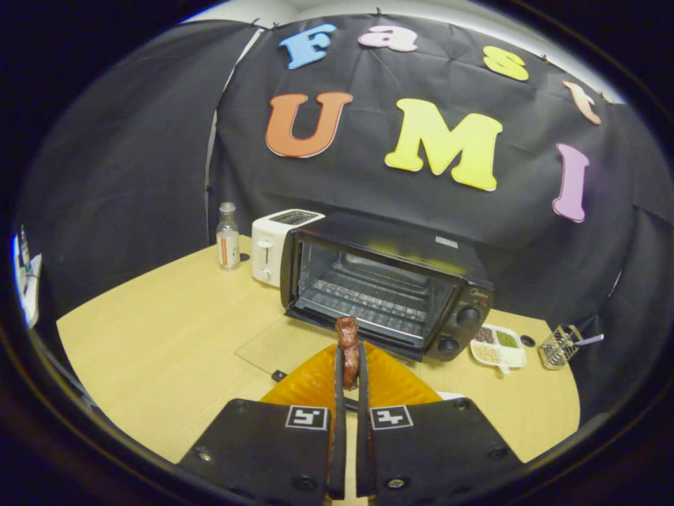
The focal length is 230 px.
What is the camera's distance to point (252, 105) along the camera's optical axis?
0.649m

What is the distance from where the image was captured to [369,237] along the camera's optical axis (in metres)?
0.377

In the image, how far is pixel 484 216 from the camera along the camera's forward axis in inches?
22.51

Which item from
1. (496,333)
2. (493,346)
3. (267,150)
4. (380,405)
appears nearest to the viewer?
(380,405)

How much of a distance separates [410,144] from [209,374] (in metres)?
0.804

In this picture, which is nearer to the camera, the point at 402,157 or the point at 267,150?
the point at 402,157

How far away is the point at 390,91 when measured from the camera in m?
0.545

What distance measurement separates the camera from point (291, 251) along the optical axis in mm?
365

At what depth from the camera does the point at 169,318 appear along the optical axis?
339 millimetres

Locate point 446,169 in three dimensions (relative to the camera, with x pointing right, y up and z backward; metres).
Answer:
(0.325, 0.292, -0.582)

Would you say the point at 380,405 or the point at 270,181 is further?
the point at 270,181

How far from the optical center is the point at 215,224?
865mm

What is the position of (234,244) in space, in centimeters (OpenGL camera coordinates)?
(-26.3, 2.6, -53.9)

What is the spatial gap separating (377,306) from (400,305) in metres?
0.051

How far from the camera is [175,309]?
0.370 meters

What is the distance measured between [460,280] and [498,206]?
1.548 ft

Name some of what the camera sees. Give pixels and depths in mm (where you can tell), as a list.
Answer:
- glass door [279,346]
- oven [387,287]: 497 mm
- table [164,337]
- orange plate [319,385]: 85 mm
- condiment dish [498,344]: 354 mm
- food [347,348]

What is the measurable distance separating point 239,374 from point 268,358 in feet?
0.203
